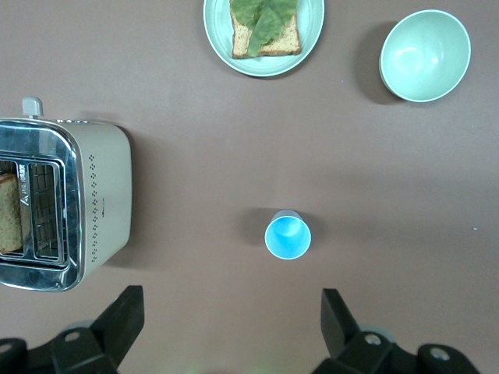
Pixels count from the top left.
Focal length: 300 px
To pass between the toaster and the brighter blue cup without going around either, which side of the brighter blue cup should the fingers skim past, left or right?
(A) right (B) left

B

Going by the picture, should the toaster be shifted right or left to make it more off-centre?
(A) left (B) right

A

